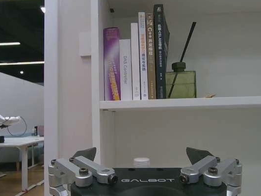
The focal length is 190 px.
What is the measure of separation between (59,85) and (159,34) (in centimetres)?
42.2

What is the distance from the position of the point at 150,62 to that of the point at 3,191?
3.325 m

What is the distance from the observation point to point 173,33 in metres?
0.702

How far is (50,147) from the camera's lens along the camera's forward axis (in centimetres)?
69.3

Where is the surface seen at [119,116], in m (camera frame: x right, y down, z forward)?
(-0.040, 0.065, 0.682)

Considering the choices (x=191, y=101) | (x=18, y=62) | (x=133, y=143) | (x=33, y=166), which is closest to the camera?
(x=191, y=101)

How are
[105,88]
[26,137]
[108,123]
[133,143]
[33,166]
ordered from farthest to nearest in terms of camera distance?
[33,166], [26,137], [133,143], [108,123], [105,88]

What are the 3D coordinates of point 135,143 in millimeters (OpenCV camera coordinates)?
(17, 161, 672)

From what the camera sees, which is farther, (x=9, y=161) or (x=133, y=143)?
(x=9, y=161)

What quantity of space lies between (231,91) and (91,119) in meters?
0.507

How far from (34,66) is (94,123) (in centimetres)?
670.4

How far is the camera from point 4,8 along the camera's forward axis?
4413 millimetres

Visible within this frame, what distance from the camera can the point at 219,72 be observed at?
26.75 inches

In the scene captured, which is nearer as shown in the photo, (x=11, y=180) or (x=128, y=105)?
(x=128, y=105)

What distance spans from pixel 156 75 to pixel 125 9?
11.97 inches

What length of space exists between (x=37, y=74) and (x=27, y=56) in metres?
0.641

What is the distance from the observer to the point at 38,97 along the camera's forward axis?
210.63 inches

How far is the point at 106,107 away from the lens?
450mm

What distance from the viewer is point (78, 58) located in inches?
28.91

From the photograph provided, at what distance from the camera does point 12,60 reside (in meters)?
6.271

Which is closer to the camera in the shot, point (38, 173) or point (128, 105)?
point (128, 105)

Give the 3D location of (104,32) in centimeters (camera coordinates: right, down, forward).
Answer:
(-7.0, -17.7, 52.9)

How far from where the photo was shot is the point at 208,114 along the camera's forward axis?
2.185ft
